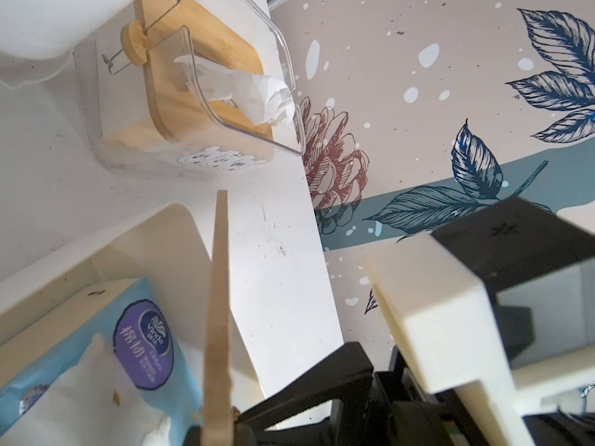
How far away does the point at (496, 6) sit from the point where this was shot? -> Around 63.7 cm.
the camera and the point at (510, 67) less than 30 cm apart? -> No.
What's the camera depth reading for the point at (543, 101)? -> Around 63.7 cm.
